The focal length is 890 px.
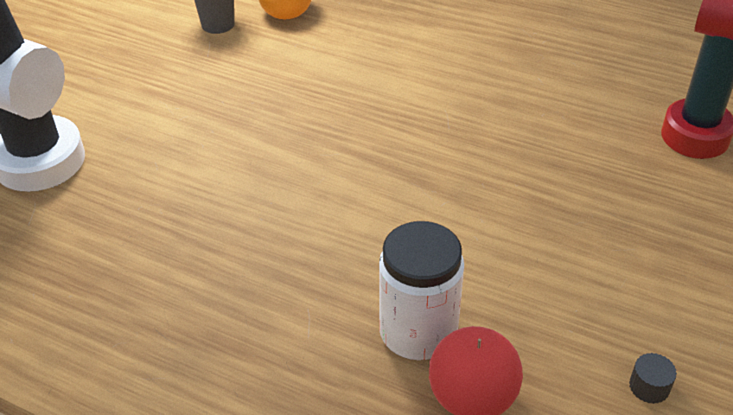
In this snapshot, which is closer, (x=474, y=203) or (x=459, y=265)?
(x=459, y=265)

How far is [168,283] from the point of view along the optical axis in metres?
0.898

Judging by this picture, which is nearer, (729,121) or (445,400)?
(445,400)

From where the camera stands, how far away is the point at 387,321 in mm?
804

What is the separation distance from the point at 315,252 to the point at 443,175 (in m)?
0.182

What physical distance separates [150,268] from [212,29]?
0.425 m

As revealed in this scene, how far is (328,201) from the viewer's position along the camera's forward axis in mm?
979

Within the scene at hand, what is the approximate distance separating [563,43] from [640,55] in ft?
0.332

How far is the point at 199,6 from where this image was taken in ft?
3.897

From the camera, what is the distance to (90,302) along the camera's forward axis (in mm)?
882

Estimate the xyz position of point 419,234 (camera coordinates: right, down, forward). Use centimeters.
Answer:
(4.6, 2.4, 77.9)

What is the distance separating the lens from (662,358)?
79.3cm

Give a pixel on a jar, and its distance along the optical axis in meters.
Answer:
(419, 288), 0.756 meters

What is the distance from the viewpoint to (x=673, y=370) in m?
0.784

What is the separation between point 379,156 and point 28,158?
0.391 m

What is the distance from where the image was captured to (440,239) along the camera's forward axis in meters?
0.774

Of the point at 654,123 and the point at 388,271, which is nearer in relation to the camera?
the point at 388,271

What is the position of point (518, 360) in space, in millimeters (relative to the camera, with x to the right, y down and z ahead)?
(129, 129, 757)
